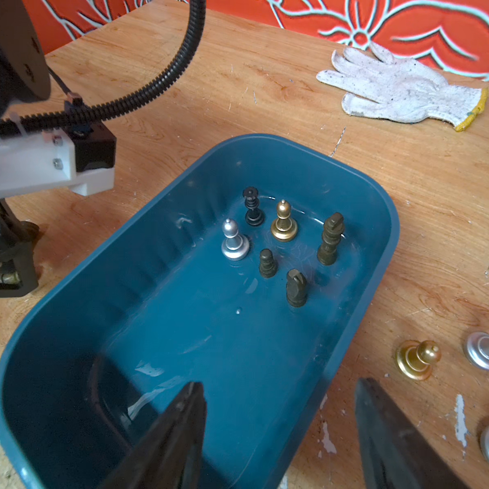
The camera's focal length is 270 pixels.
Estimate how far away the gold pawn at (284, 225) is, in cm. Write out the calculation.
True size ≈ 3.3 cm
Opposite edges: (280, 241), (290, 206)
Apparent size = √((290 - 280)² + (241 - 206)²) = 36 px
Depth = focal length × true size / apparent size = 270 × 3.3 / 36 = 24.8 cm
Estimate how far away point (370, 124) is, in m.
0.35
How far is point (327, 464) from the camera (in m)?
0.17
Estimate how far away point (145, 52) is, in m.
0.48
